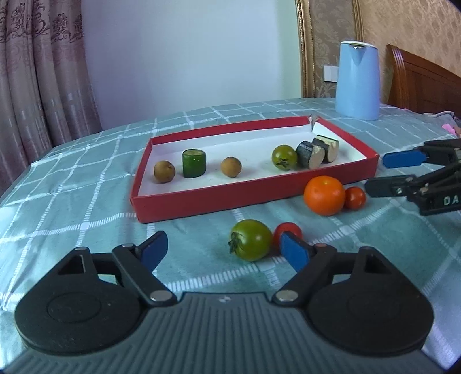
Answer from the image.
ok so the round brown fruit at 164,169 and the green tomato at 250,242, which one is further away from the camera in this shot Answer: the round brown fruit
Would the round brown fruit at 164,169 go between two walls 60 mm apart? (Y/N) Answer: Y
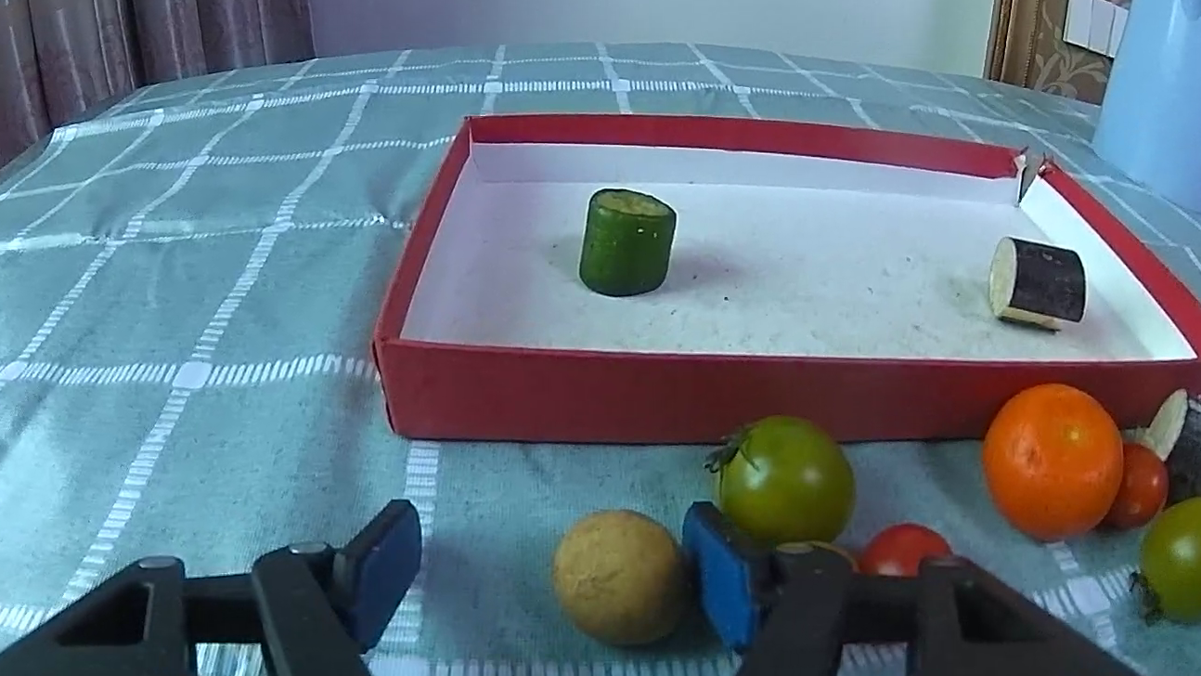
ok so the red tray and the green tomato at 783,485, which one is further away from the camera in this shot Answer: the red tray
